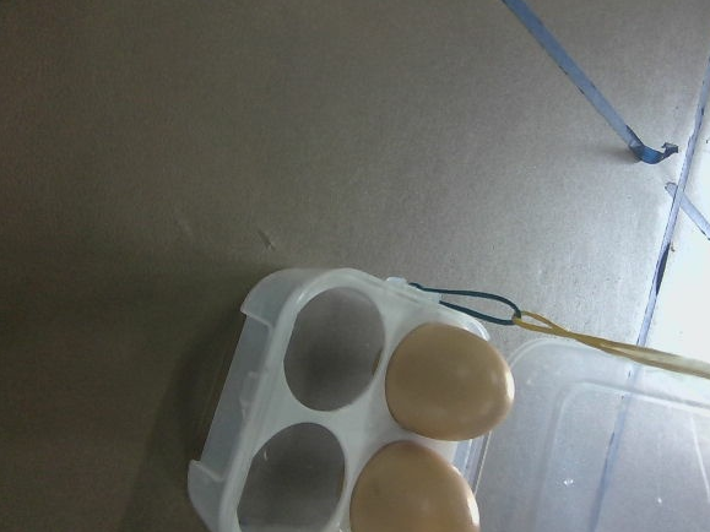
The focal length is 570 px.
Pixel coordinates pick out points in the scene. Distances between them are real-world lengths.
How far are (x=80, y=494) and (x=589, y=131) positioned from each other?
311 mm

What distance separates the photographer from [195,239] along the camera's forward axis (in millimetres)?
195

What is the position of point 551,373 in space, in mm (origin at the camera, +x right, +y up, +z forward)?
(112, -61, 324)

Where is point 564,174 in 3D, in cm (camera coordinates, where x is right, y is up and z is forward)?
(11.9, 5.2, 32.2)

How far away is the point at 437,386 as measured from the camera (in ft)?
0.667

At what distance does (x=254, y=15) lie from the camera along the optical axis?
0.203 m

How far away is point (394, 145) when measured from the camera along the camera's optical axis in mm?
245

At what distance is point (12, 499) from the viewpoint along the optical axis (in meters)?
0.166

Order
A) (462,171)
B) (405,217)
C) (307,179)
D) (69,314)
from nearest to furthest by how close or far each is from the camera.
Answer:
(69,314) → (307,179) → (405,217) → (462,171)

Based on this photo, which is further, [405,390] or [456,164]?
[456,164]

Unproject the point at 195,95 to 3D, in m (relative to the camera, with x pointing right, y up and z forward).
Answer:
(-0.053, 0.057, 0.192)

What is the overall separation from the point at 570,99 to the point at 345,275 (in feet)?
0.667

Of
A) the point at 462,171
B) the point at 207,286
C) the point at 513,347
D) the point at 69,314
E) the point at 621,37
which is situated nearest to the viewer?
the point at 69,314

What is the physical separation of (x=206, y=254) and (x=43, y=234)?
50mm

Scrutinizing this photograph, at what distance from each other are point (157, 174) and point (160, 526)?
0.384 feet

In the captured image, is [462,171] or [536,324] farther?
[536,324]

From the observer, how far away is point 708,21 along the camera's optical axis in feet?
1.385

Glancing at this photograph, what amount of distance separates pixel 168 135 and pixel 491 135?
161mm

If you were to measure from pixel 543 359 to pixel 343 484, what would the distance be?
0.529ft

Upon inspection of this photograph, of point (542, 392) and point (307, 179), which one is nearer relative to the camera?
point (307, 179)

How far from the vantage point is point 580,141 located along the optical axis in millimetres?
329

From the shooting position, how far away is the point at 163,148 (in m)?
0.187

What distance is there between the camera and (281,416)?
18.5 cm
